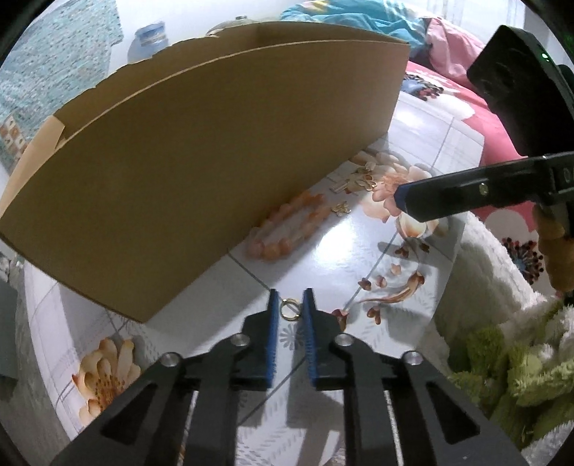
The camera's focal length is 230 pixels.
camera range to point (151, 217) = 8.1 cm
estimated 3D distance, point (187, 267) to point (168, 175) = 6.2 cm
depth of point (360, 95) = 13.3 cm
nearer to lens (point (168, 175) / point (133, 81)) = Point (168, 175)
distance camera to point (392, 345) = 10.9 cm
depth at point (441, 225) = 15.4 cm
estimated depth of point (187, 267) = 12.0 cm
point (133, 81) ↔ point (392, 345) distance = 33.8 cm
